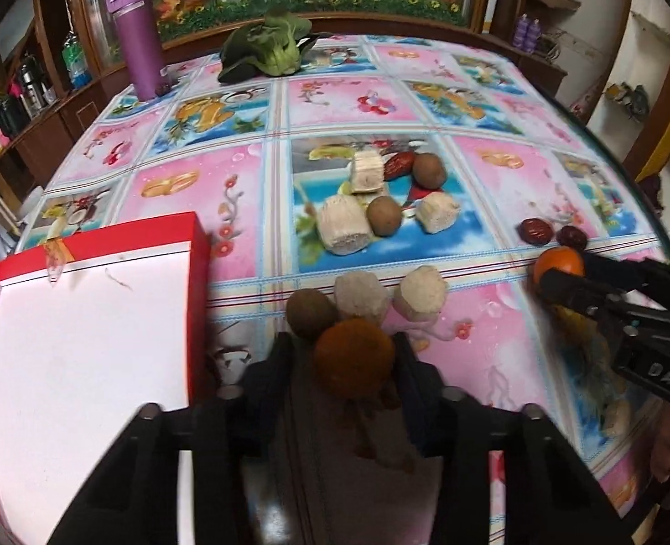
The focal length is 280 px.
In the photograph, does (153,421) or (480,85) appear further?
(480,85)

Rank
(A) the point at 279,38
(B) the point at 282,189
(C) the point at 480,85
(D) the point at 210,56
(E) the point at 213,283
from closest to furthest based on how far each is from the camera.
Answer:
(E) the point at 213,283
(B) the point at 282,189
(A) the point at 279,38
(C) the point at 480,85
(D) the point at 210,56

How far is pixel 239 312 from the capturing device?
0.14 metres

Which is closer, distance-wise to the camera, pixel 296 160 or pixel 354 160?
pixel 354 160

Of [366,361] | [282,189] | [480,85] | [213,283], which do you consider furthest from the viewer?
[480,85]

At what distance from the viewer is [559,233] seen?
0.538ft

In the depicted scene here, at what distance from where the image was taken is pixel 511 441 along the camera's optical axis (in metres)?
0.06

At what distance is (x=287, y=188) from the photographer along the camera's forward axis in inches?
7.20

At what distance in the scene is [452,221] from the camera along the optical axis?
16.1cm

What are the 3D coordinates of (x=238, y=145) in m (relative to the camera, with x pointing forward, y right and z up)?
(0.210, -0.082, 0.107)

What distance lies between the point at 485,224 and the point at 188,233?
0.616 ft

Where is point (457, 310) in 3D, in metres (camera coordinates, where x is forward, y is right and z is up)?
(0.138, 0.065, -0.020)

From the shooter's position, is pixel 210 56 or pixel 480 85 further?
pixel 210 56

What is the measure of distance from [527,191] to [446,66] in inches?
12.45

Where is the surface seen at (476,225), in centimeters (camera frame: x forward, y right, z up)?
(16.9, 9.5, 3.1)

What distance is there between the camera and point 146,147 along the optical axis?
22.2 centimetres

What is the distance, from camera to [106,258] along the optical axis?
14.1cm

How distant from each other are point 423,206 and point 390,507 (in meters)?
0.16

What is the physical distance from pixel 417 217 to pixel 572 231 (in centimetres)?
13.0

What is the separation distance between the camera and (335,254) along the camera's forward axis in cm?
15.6

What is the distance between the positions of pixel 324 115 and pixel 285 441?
257 mm

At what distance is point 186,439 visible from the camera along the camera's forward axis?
66 mm

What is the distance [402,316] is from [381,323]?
0.044 ft
